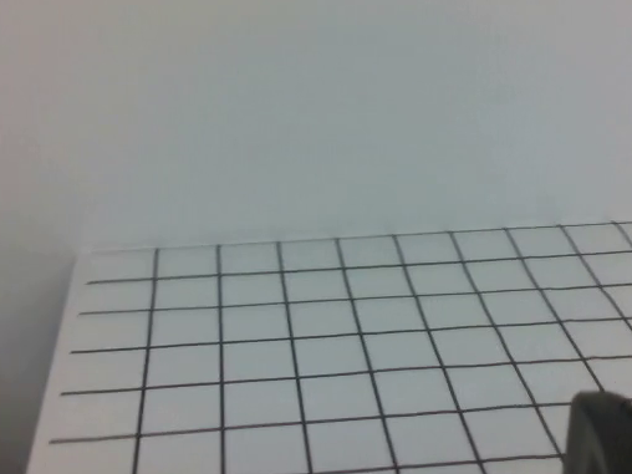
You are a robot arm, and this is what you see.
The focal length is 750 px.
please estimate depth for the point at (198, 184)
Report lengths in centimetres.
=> roughly 60.1cm
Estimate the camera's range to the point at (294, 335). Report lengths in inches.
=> roughly 22.2in
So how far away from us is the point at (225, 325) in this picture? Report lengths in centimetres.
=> roughly 57.0cm
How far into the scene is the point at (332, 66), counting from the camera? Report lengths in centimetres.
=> roughly 56.7cm
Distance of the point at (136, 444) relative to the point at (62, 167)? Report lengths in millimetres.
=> roughly 225mm
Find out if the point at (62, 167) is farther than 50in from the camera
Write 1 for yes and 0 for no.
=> 0
